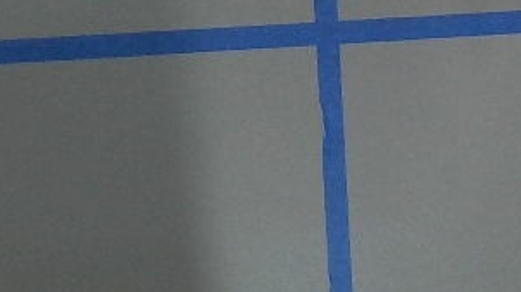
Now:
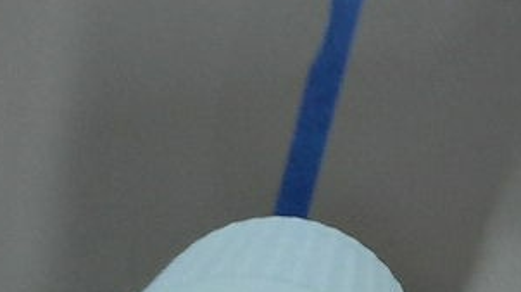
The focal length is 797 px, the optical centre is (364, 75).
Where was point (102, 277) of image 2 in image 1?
out of view
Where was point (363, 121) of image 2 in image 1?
out of view
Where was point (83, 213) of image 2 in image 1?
out of view
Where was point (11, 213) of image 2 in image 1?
out of view
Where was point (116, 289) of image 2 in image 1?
out of view
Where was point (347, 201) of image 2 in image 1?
out of view
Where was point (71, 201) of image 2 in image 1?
out of view
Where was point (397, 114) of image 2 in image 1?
out of view
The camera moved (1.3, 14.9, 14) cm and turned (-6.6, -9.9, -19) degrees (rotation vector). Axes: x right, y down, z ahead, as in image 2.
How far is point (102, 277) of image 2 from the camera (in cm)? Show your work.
Match in image 1: out of view, so can't triangulate
Depth by eye ≈ 25.0 cm
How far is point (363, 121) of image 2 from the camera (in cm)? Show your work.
Match in image 1: out of view, so can't triangulate
Depth by eye ≈ 23.4 cm
